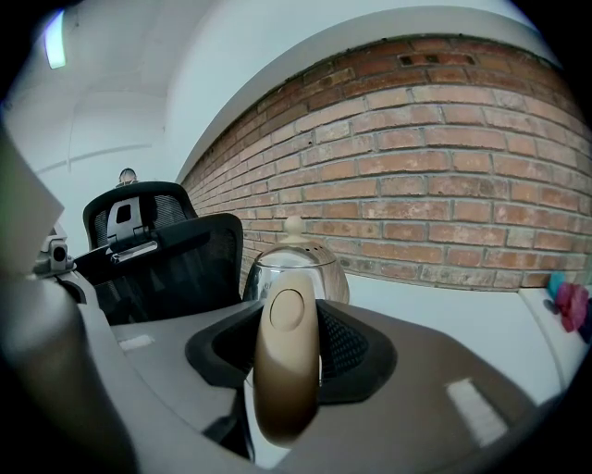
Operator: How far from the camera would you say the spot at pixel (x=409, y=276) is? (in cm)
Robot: 33.0 cm
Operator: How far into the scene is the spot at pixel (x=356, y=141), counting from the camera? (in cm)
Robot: 33.3 cm
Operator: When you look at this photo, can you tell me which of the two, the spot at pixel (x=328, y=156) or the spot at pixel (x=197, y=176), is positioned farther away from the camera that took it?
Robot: the spot at pixel (x=197, y=176)
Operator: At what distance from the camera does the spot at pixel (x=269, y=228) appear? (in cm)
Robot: 64.9 cm
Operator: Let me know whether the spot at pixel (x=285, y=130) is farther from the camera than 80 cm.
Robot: nope
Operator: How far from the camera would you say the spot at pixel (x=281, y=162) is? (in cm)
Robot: 50.7 cm
